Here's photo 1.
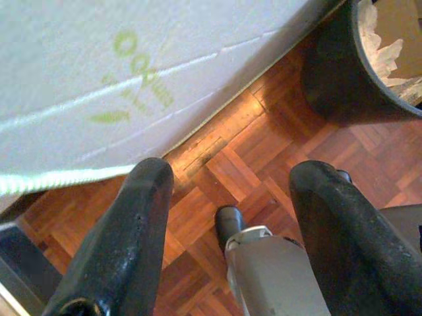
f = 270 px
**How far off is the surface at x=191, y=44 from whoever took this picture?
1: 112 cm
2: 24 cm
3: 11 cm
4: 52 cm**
2

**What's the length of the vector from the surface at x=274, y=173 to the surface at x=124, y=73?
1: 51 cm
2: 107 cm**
1

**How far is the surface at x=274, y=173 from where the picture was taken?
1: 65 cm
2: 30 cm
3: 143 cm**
1

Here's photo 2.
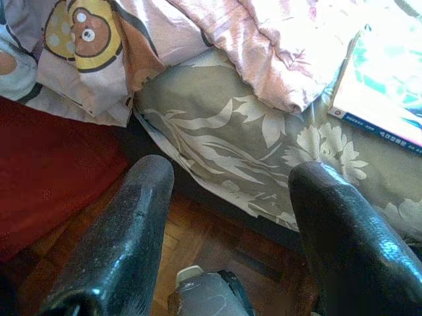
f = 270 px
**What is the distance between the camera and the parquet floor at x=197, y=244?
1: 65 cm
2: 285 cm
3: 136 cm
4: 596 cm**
1

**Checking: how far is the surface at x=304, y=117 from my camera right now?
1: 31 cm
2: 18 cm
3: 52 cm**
1

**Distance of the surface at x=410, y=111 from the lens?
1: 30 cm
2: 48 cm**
1

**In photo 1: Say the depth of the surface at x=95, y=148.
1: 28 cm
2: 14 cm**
1

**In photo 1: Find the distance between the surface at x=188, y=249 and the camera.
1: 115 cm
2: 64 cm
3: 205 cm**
2

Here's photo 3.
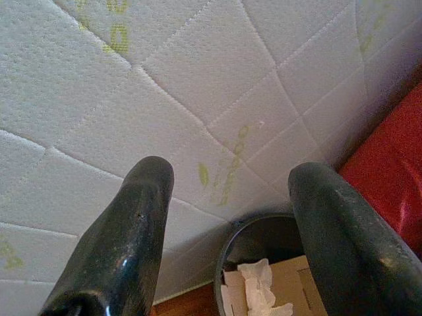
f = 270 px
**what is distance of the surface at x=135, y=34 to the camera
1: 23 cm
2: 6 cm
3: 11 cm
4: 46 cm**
1

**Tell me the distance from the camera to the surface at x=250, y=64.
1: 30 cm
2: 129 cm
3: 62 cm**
1

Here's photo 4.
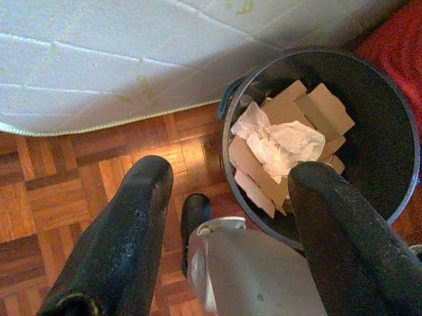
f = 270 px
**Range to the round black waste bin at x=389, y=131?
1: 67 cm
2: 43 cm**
2

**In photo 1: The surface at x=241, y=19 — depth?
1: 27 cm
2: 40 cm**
1

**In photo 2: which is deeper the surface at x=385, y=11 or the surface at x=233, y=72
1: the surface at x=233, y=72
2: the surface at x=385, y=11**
2

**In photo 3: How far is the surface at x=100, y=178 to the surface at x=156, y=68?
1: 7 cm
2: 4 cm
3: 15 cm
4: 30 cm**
3

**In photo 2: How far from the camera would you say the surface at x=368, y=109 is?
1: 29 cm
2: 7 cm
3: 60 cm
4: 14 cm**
1

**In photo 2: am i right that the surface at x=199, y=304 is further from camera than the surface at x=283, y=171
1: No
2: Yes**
1

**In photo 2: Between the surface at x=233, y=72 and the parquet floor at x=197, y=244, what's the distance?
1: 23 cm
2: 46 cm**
2

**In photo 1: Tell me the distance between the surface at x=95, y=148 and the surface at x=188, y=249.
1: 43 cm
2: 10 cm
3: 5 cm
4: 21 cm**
1

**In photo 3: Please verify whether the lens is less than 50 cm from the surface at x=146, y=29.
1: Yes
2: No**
1

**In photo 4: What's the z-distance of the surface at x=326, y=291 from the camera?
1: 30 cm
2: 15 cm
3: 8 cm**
3

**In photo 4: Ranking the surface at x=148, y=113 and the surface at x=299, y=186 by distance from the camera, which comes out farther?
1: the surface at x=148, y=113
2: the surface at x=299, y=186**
1

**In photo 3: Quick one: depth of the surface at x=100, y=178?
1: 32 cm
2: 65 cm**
1

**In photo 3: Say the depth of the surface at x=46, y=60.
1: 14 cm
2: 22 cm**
2

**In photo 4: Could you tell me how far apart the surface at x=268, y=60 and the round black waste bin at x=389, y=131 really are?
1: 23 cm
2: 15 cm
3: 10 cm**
1

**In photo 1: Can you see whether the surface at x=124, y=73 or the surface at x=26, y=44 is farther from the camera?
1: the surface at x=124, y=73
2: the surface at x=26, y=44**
1

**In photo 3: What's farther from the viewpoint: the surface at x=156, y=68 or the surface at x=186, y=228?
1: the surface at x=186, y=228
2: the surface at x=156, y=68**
1

